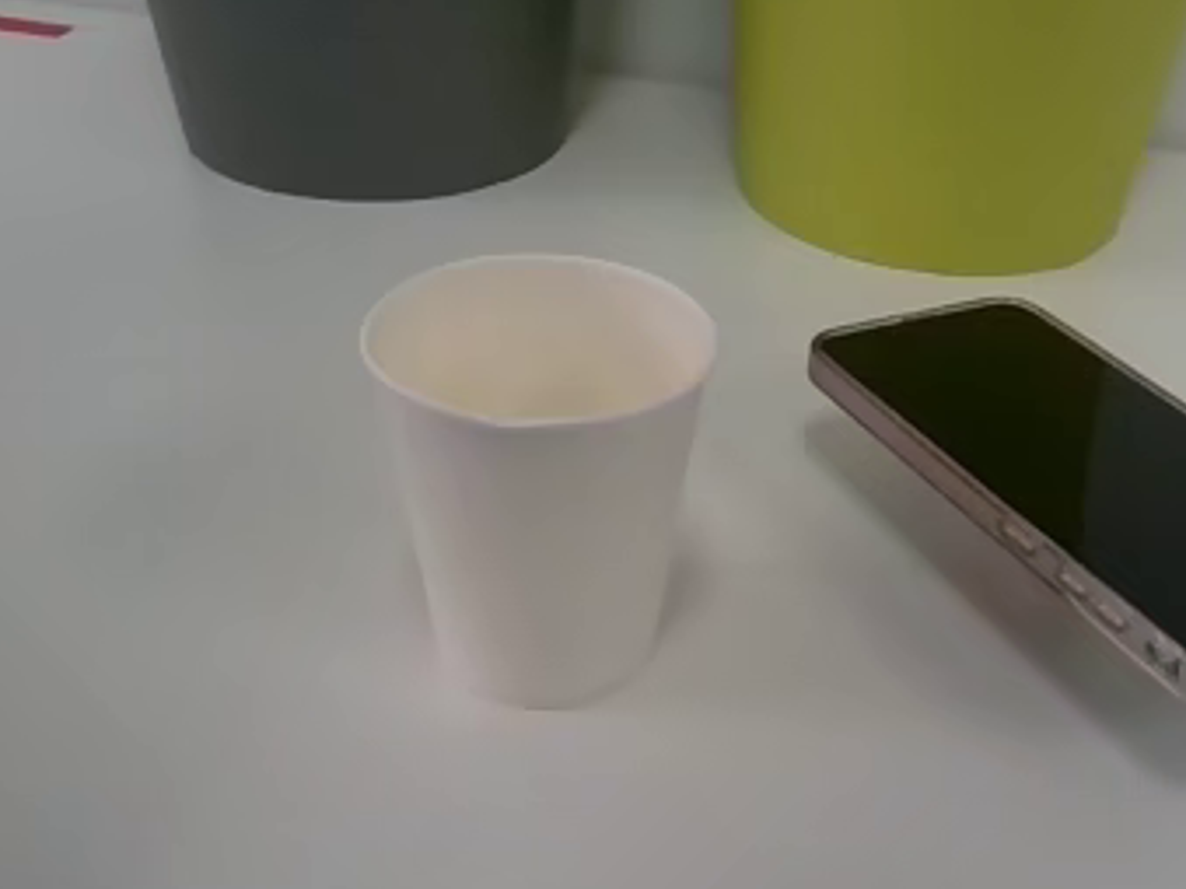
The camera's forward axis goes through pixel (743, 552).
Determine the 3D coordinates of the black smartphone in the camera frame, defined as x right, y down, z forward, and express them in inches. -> (3.6, -0.5, 13.0)
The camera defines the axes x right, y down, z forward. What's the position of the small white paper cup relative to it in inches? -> (-1.5, -0.6, 10.2)
